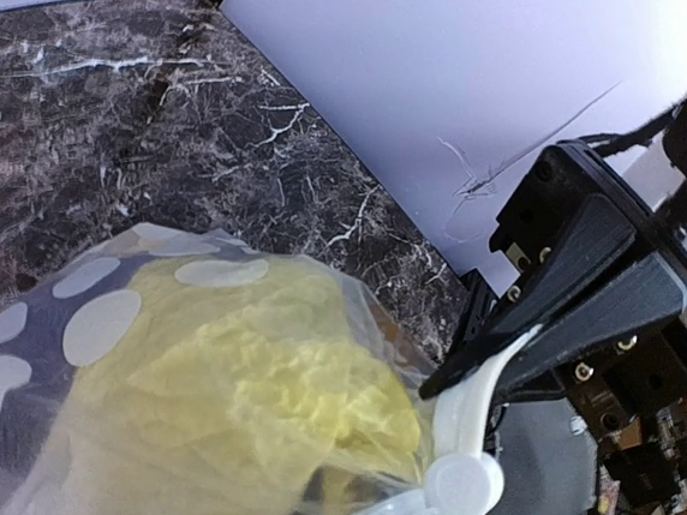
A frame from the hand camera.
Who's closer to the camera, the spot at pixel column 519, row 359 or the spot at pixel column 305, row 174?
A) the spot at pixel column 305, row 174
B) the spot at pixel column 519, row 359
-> B)
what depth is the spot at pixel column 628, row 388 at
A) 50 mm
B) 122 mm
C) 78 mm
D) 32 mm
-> B)
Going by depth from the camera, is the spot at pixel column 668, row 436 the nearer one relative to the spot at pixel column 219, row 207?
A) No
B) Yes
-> A)
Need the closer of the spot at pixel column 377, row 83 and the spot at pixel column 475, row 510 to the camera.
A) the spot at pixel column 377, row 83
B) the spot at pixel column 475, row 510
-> B)
